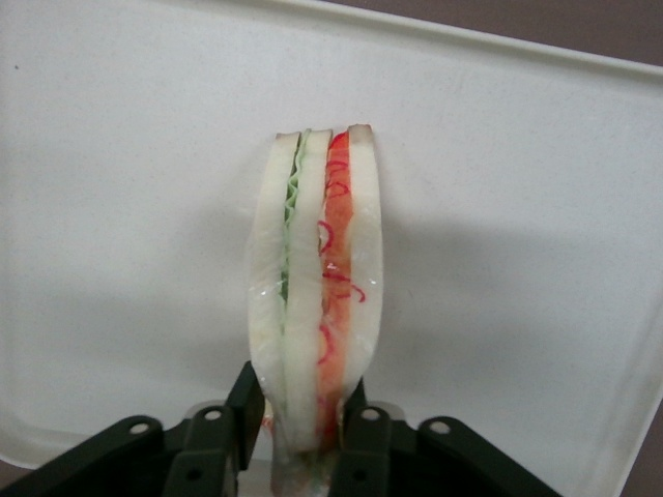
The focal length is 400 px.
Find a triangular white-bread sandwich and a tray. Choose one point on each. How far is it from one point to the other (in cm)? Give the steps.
Triangular white-bread sandwich: at (316, 237), depth ≈ 14.3 cm
Tray: at (143, 109), depth ≈ 19.3 cm
Offset across the image ≈ 10.7 cm
Depth offset = 19.3 - 14.3 = 5.0 cm
Total distance = sqrt(offset across the image^2 + depth offset^2) = sqrt(10.7^2 + 5.0^2) = 11.8 cm
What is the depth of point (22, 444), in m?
0.238
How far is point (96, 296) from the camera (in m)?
0.217
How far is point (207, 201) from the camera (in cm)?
20.4
